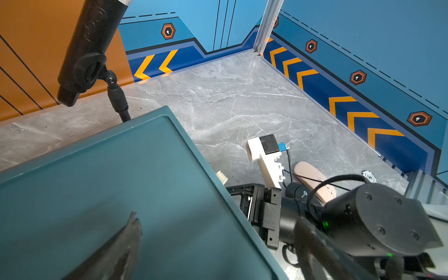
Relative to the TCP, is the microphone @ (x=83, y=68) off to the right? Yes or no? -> no
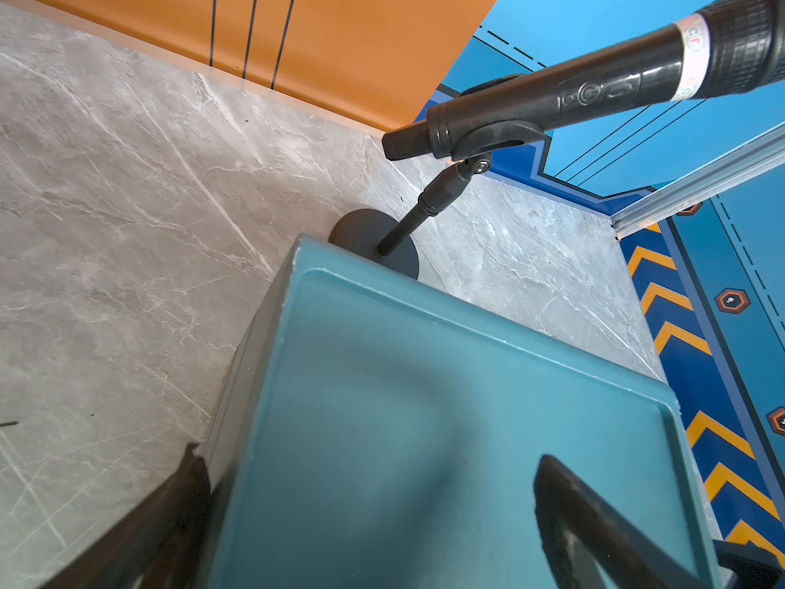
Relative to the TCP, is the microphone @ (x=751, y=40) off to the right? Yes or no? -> yes
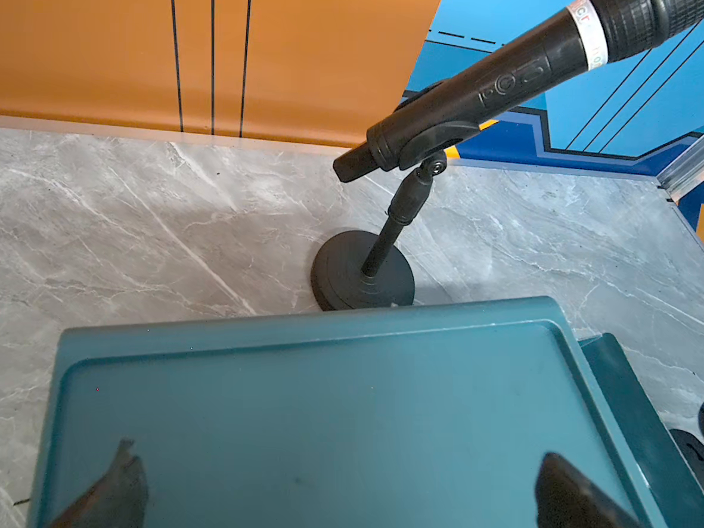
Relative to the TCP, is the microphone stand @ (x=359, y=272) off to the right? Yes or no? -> yes
